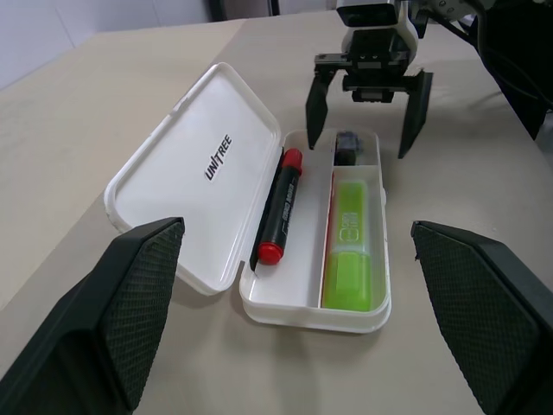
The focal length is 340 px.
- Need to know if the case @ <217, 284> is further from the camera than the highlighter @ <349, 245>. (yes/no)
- No
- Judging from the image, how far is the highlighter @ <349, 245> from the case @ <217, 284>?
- 8.7 cm
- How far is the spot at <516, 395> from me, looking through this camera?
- 6.1 cm
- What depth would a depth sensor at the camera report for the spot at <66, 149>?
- 39.9 cm
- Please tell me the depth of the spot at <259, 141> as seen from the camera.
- 29.6 cm
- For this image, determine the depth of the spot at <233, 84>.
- 29.1 cm
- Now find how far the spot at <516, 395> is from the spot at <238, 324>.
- 15.8 cm
